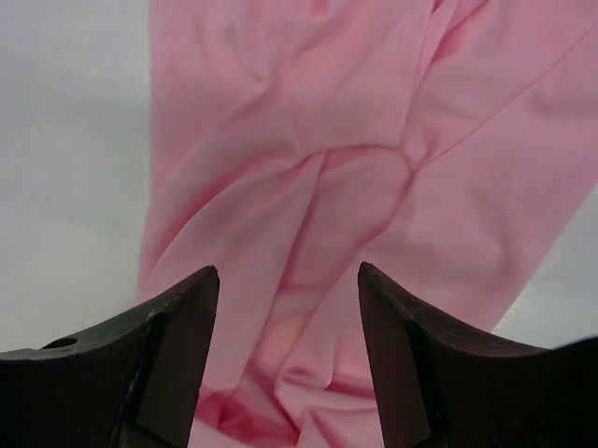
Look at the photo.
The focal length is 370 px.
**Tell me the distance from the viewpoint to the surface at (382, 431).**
110 mm.

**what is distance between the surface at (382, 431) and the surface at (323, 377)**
123 mm.

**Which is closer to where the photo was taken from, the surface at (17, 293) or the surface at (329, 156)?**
The surface at (329, 156).

